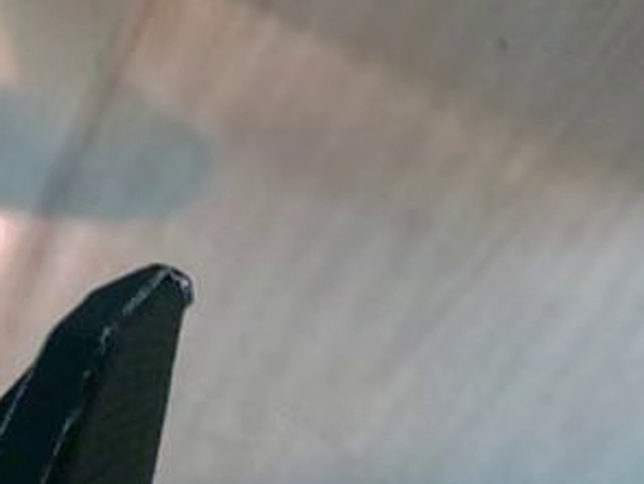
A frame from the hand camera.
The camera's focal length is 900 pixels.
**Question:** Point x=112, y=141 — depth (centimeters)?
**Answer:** Looking through the camera, point x=112, y=141 is about 77.1 cm away.

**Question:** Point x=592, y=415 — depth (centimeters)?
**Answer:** Looking through the camera, point x=592, y=415 is about 68.3 cm away.

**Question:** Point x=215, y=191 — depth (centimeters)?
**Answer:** Looking through the camera, point x=215, y=191 is about 74.6 cm away.

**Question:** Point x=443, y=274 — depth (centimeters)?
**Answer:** Looking through the camera, point x=443, y=274 is about 69.2 cm away.

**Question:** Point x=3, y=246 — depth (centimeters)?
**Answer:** Looking through the camera, point x=3, y=246 is about 85.1 cm away.

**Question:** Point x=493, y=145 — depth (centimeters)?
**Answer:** Looking through the camera, point x=493, y=145 is about 64.8 cm away.

